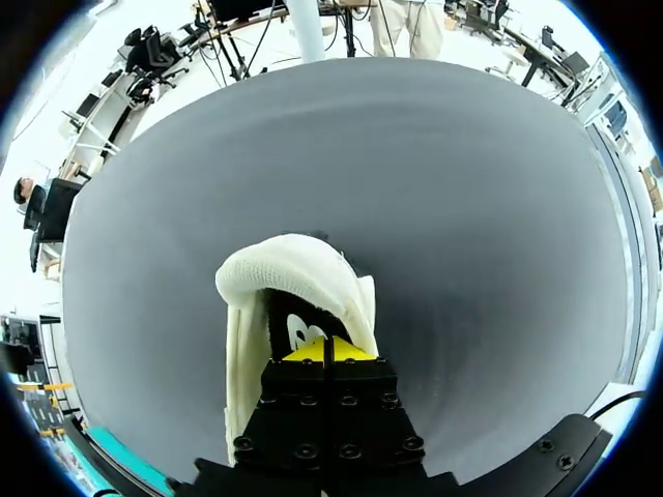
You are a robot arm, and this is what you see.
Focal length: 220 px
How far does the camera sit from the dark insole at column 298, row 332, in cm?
11.6 centimeters.

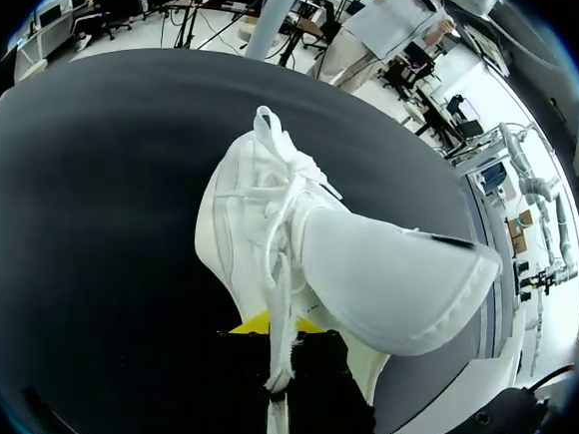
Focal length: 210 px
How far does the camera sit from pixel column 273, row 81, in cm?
31.8 centimeters.

